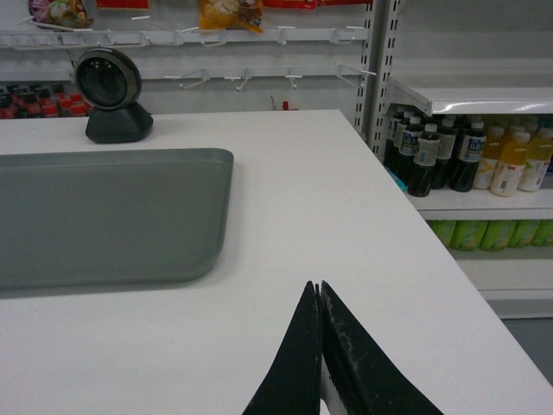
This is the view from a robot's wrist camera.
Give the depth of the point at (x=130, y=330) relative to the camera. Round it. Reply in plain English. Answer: The estimated depth of the point at (x=130, y=330) from the camera is 0.24 m.
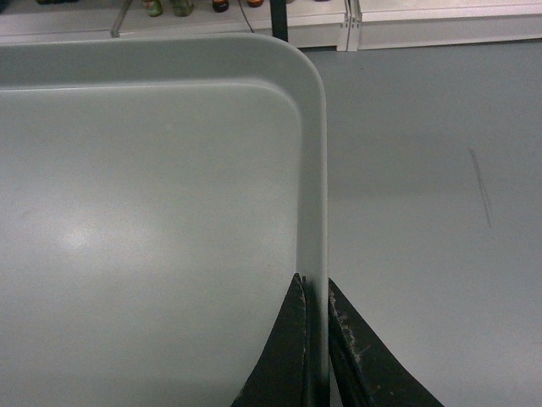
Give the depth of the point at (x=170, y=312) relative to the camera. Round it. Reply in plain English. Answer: The estimated depth of the point at (x=170, y=312) from the camera is 0.10 m.
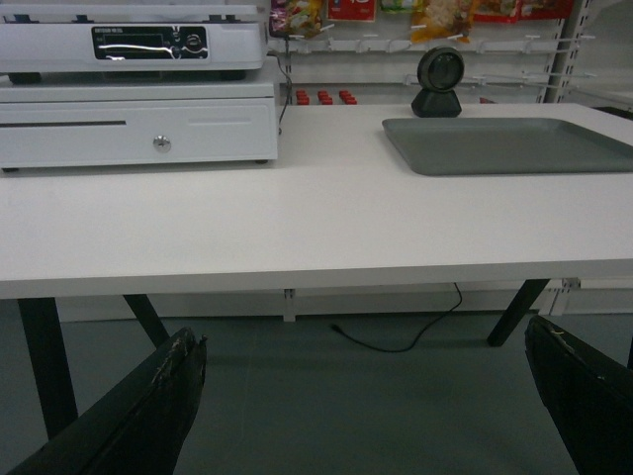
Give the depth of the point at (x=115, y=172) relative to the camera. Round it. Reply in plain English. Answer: The estimated depth of the point at (x=115, y=172) from the camera is 0.55 m.
